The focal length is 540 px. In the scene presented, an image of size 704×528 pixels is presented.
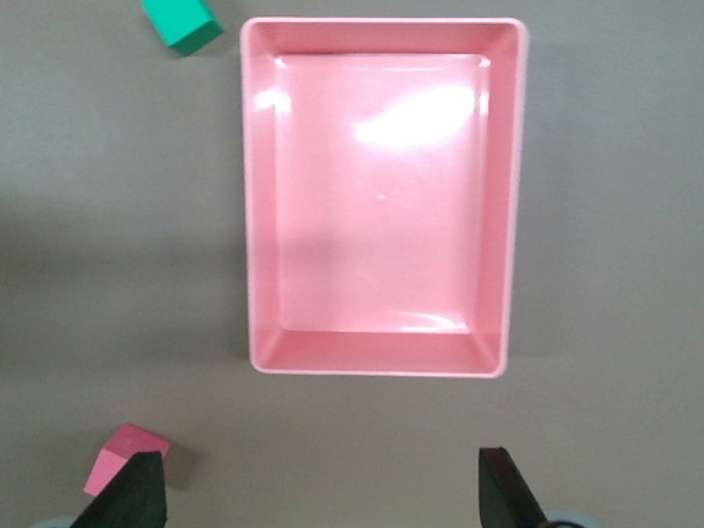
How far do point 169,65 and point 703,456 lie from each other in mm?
742

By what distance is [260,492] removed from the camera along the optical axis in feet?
2.140

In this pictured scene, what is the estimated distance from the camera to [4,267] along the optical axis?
0.608 meters

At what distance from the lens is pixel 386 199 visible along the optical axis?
0.574 m

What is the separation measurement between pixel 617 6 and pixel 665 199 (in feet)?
0.667

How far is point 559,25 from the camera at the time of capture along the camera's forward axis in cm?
52.9

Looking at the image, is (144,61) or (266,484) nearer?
(144,61)

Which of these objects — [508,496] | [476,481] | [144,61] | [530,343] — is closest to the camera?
[508,496]

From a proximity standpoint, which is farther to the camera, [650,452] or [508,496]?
[650,452]

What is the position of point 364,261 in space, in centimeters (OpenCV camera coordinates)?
(1.4, -0.2, 58.9)

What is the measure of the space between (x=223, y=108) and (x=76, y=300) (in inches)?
10.93

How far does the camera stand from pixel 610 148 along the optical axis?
55.1cm

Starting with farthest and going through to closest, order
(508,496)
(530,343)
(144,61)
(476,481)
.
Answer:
(476,481)
(530,343)
(144,61)
(508,496)

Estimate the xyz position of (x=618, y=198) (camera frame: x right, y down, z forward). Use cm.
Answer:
(28.3, -7.0, 56.1)

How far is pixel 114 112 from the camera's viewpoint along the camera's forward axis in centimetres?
56.7

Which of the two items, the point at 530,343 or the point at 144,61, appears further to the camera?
the point at 530,343

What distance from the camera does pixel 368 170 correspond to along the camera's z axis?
569 millimetres

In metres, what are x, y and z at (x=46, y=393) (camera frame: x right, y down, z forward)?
(-0.365, 0.154, 0.638)

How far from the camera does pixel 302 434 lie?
24.95 inches

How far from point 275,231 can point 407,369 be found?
20.5cm

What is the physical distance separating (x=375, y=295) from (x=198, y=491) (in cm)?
33.1

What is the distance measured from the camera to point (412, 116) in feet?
1.820

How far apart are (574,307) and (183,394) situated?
458 millimetres
